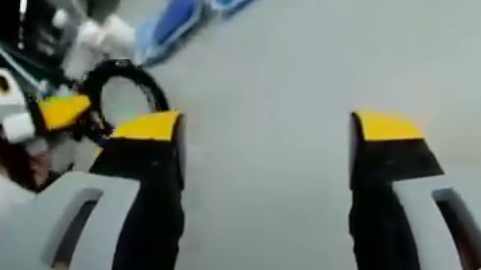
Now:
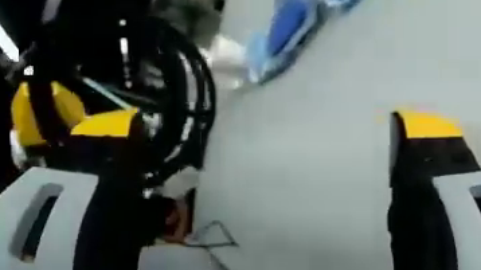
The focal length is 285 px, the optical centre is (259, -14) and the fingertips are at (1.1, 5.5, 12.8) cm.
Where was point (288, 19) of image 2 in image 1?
[175, 13]
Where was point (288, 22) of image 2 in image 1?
[175, 16]
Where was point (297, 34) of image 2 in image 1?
[181, 28]
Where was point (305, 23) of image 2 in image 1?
[190, 20]
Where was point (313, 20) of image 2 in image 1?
[197, 19]
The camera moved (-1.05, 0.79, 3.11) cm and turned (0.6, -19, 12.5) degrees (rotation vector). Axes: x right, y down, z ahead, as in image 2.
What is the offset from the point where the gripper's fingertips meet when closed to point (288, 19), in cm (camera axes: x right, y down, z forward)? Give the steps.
In image 1: (175, 13)
Lens distortion: small
Without the rotation = (175, 13) rotated by (-0.6, 19, -12.5) degrees = (279, 22)
Parallax in x = 279 − 288 = -9 px, too small to triangulate
Estimated depth ≈ 39.5 cm
Right of the camera = (x − centre x) × depth / focal length = (288 − 259) × 39.5 / 285 = 4.0 cm
Down from the camera = (y − centre y) × depth / focal length = (19 − (-14)) × 39.5 / 285 = 4.6 cm
Offset = (right, down, depth) − fingertips = (4.0, 4.6, 39.5) − (1.1, 5.5, 12.8) = (2.9, -0.9, 26.7) cm
Between the fingers? no
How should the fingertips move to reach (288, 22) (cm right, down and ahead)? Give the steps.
In image 1: (175, 16)
Lens distortion: small
Without the rotation = (175, 16) rotated by (-0.6, 19, -12.5) degrees = (279, 25)
Parallax in x = 279 − 288 = -9 px, too small to triangulate
Estimated depth ≈ 39.2 cm
Right of the camera = (x − centre x) × depth / focal length = (288 − 259) × 39.2 / 285 = 4.0 cm
Down from the camera = (y − centre y) × depth / focal length = (22 − (-14)) × 39.2 / 285 = 5.0 cm
Offset = (right, down, depth) − fingertips = (4.0, 5.0, 39.2) − (1.1, 5.5, 12.8) = (2.9, -0.5, 26.4) cm
Between the fingers? no
